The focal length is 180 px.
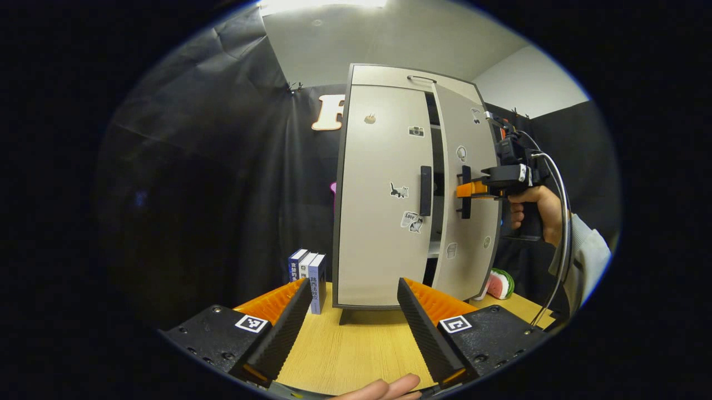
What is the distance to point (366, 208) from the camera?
0.454m

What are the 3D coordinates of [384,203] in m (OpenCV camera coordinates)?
(0.074, 0.003, 0.452)

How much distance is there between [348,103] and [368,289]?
63.0cm

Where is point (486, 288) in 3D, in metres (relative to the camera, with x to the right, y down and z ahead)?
(0.551, 0.409, 0.508)

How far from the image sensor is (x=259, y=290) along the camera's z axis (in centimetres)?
63.2

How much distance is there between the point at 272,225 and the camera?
80.7cm

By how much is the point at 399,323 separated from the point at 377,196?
1.784 ft

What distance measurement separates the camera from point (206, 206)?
1.262 feet

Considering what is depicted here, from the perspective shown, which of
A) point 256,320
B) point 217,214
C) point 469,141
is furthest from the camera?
point 217,214

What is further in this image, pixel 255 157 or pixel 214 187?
pixel 255 157

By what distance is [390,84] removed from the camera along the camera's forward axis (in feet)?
1.513

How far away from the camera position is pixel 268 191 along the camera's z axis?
2.526 feet

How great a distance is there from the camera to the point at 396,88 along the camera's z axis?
46.0 cm

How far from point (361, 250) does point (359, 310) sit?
0.377 m

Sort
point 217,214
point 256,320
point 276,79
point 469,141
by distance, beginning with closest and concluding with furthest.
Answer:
1. point 256,320
2. point 469,141
3. point 217,214
4. point 276,79

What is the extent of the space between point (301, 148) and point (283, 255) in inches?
26.37

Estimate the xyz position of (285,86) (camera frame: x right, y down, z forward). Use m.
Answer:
(-0.402, -0.753, 0.754)

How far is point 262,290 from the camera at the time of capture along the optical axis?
25.98 inches

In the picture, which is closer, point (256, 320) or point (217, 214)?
point (256, 320)

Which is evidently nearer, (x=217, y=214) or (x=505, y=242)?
(x=217, y=214)

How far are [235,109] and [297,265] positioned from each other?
25.15 inches

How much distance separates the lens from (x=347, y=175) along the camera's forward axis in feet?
1.491

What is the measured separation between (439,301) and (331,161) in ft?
2.874
